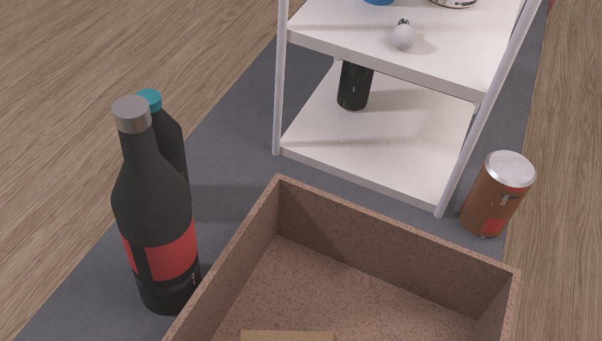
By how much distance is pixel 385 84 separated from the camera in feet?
3.041

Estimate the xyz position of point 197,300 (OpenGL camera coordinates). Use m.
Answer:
(-0.103, -0.129, -0.507)

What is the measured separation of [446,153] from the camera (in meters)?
0.820

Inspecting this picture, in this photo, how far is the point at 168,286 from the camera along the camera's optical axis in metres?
0.570

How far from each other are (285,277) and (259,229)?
8.6 cm

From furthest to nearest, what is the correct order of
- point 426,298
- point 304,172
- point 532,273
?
point 532,273 → point 304,172 → point 426,298

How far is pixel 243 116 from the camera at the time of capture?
86.9cm

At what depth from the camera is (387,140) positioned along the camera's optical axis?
830 millimetres

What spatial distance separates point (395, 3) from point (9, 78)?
215.6 centimetres

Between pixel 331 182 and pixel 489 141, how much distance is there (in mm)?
296

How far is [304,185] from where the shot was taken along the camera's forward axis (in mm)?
618

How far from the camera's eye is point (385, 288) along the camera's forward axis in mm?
665

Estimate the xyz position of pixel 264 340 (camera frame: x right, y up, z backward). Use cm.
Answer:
(-3.5, -16.1, -48.4)

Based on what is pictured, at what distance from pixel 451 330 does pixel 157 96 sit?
0.453 metres

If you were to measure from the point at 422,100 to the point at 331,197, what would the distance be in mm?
380

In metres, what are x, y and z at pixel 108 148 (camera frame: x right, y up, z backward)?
(-0.774, 0.087, -2.058)

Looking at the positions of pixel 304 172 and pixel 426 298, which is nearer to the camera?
pixel 426 298

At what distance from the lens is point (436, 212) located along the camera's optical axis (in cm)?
74.8

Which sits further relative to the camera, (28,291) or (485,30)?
(28,291)

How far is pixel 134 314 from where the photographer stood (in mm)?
619

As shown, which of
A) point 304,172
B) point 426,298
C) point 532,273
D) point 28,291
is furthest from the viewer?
point 532,273

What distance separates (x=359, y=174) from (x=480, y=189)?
179mm

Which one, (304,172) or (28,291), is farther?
(28,291)
